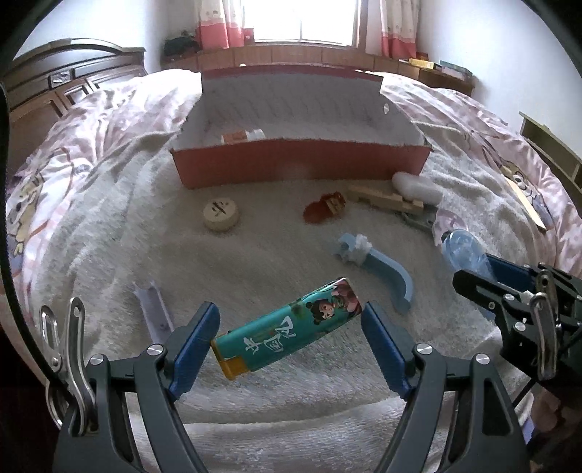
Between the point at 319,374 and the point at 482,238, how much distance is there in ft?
0.77

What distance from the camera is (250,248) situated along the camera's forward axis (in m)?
0.17

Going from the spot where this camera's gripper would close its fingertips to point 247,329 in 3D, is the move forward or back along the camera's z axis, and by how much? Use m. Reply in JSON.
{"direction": "back", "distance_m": 0.030}

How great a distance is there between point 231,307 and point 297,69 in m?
0.31

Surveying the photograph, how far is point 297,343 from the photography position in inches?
3.97

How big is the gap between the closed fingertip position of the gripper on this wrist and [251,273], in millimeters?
46

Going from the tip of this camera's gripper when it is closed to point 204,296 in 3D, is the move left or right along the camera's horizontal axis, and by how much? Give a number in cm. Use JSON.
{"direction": "left", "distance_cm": 6.3}

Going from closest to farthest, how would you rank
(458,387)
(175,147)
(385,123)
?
(458,387) → (175,147) → (385,123)

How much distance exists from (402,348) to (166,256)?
0.582ft

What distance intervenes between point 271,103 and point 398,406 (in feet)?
1.25

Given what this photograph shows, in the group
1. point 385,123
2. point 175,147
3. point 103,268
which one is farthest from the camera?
point 385,123

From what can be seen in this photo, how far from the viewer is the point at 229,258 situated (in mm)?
168

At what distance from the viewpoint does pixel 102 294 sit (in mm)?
133

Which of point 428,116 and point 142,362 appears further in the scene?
point 428,116

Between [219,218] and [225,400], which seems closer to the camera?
[225,400]

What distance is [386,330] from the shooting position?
86 mm

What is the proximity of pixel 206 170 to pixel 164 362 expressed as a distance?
0.18 meters

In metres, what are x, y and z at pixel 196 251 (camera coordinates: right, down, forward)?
(-0.077, 0.005, 0.171)

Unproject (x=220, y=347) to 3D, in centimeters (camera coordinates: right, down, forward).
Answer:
(-3.4, 4.9, 9.5)

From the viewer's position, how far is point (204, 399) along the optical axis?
0.354ft

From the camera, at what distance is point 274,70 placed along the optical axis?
245 millimetres

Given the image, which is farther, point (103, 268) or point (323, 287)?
point (103, 268)

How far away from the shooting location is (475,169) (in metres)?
0.28

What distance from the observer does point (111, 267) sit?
147 mm

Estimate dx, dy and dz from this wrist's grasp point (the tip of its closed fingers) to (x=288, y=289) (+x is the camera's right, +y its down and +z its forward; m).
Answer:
(-0.002, -0.003, 0.026)

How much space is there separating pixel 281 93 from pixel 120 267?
1.007 ft

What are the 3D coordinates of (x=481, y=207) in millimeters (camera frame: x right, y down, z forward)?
(256, -50, 219)
